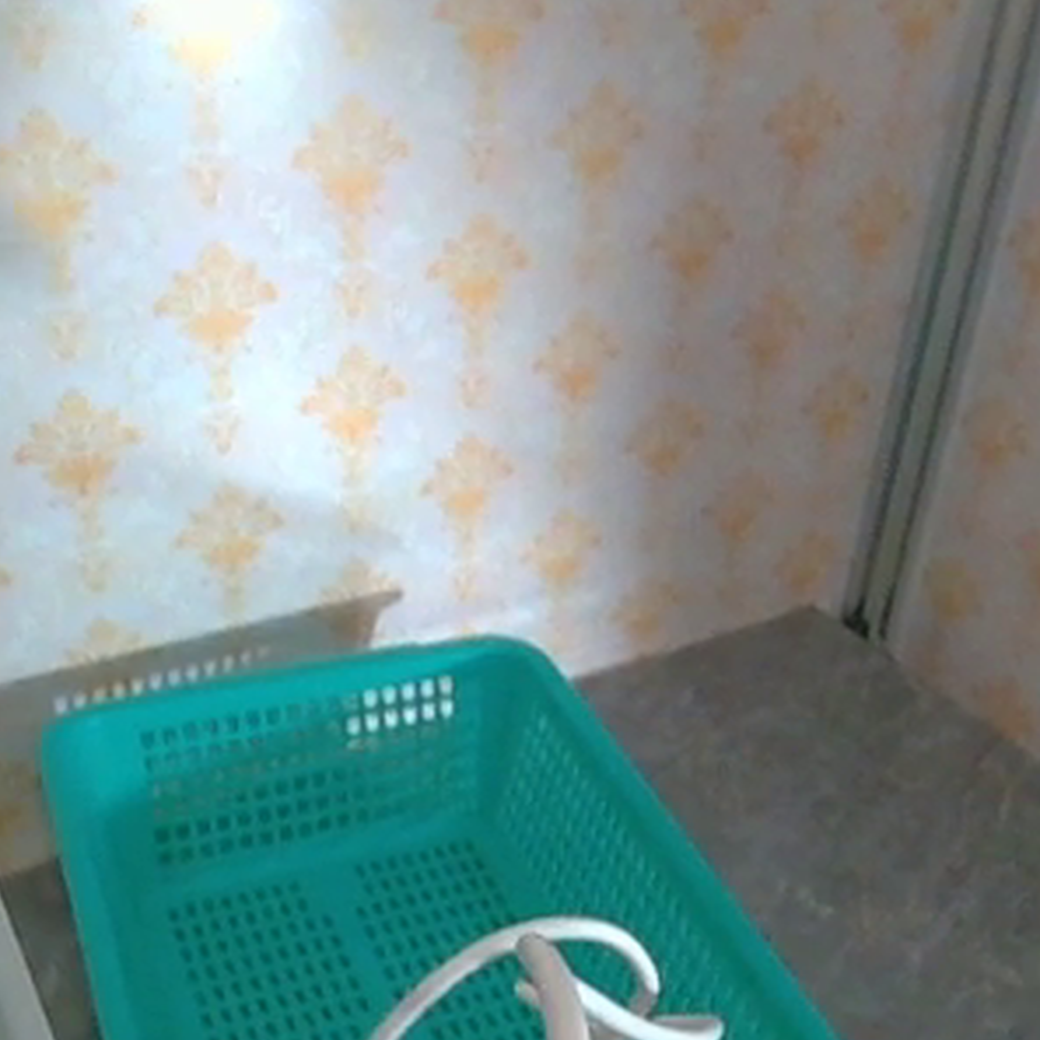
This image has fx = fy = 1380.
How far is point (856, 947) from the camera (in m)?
0.738
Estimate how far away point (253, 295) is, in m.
0.660
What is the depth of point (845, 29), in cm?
77.3
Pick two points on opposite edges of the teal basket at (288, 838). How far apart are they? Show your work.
Actual size ≈ 26.2 cm
Opposite edges: (95, 1004), (712, 874)
Size in pixels = √((712 - 95)² + (1004 - 874)²) = 631 px
